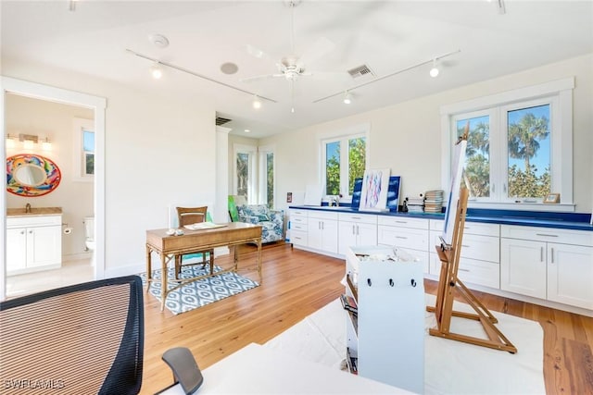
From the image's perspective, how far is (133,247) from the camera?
11.9 feet

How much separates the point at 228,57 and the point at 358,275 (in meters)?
2.83

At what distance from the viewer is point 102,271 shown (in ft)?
10.9

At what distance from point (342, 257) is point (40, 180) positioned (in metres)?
5.09

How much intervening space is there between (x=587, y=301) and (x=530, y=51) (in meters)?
2.59

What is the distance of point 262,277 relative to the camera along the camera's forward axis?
3.50 m

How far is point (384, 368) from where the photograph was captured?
1.40 meters

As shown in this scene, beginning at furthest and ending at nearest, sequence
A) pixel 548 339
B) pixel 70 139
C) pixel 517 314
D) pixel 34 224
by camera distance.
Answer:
pixel 70 139, pixel 34 224, pixel 517 314, pixel 548 339

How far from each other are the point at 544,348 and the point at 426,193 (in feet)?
7.39

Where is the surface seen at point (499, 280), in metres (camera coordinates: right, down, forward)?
(2.29, 0.94, 2.81)

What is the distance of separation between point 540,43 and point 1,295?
636 cm

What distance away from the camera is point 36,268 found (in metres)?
3.60

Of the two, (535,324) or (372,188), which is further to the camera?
(372,188)

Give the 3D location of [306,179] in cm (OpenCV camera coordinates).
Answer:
(23, -41, 577)

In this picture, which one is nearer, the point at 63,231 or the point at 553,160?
the point at 553,160

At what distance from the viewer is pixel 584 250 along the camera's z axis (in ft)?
7.73

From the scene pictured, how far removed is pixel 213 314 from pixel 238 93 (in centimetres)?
313

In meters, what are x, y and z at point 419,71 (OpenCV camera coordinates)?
(1.57, -1.61, 3.19)

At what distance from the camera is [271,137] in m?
6.62

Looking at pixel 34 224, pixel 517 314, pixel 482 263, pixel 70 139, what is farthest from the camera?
pixel 70 139

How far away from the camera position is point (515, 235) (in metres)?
2.71

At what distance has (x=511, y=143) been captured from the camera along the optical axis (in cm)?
327

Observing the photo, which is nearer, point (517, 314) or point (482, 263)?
point (517, 314)
